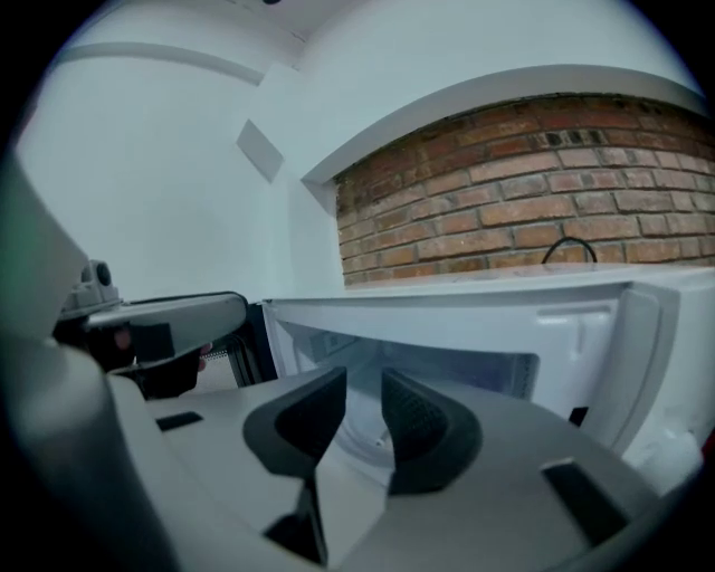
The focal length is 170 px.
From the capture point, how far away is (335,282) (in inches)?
24.49

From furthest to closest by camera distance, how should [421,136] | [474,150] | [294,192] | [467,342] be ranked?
[294,192] → [421,136] → [474,150] → [467,342]

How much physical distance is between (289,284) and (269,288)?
0.13m

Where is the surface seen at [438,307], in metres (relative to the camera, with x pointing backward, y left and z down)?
(-0.082, -0.039, 0.012)

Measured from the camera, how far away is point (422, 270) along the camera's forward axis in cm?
44.8

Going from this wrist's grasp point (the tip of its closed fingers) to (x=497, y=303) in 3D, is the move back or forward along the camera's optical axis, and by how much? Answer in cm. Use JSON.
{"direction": "back", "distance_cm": 4.3}

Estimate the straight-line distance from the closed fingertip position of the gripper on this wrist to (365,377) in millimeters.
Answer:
278

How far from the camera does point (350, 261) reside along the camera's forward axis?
0.61 m

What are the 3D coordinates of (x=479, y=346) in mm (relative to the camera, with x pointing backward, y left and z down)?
(-70, -58, 30)

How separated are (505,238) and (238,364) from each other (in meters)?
0.57

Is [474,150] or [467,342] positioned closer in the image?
[467,342]

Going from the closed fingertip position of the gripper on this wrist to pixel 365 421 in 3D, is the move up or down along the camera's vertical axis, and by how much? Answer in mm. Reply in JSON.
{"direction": "down", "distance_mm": 163}

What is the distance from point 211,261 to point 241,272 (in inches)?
4.15

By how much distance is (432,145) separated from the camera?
381 millimetres

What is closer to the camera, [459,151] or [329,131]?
[459,151]

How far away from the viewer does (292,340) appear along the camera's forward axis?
0.817ft

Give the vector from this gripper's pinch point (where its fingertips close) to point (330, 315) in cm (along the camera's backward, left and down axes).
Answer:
(-3.2, 2.0, -2.7)

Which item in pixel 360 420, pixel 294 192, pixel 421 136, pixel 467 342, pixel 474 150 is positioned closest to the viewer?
pixel 467 342

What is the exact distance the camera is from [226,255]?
0.47 meters

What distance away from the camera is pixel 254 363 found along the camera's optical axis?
216 millimetres

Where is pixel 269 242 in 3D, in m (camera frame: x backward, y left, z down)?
(-0.584, 0.351, -0.160)

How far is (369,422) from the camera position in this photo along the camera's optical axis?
22.0 centimetres

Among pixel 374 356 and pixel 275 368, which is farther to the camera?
pixel 374 356

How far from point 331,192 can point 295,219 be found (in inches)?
8.26

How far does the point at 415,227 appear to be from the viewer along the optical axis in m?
0.45

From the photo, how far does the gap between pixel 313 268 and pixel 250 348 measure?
1.237 feet
